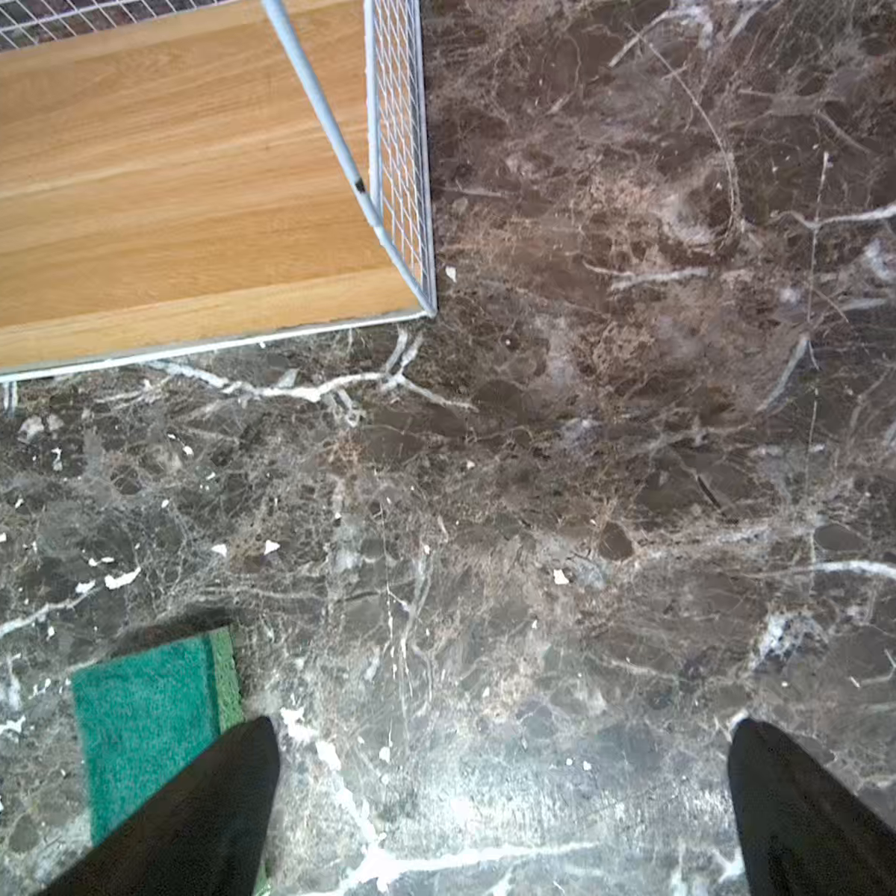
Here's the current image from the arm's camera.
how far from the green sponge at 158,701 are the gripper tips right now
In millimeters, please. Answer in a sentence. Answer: The gap from the gripper tips to the green sponge at 158,701 is around 224 millimetres.
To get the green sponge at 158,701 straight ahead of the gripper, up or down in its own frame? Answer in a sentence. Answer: In the tool frame, the vertical direction toward the green sponge at 158,701 is down.
